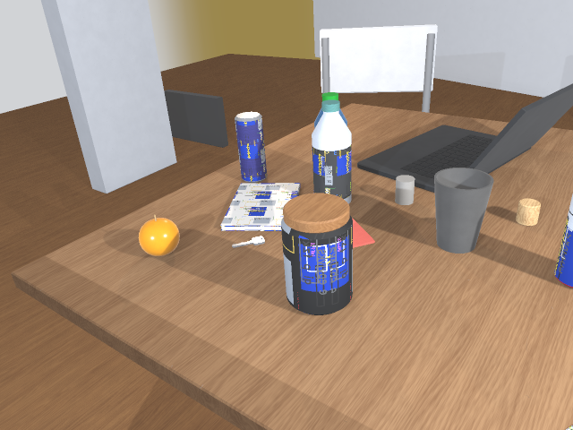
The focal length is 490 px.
Please report the distance between the lens and the surface at [304, 272].
That's 57.7 centimeters.

Compute the norm of the vector from the cylinder at pixel [527, 211] to the book at pixel [259, 206].
Roughly 44.0 centimeters in a straight line.

i need the depth for the book at pixel [259, 206]
87.0 centimeters or so.

Estimate the camera's range to the bottle at pixel [331, 153].
Close to 81.7 centimeters.

Need depth of the cylinder at pixel [527, 211] from the camera.
Approximately 75.9 centimeters.

Would you say the surface at [550, 118] or the surface at [259, 313] is farther from the camera?
Farther: the surface at [550, 118]

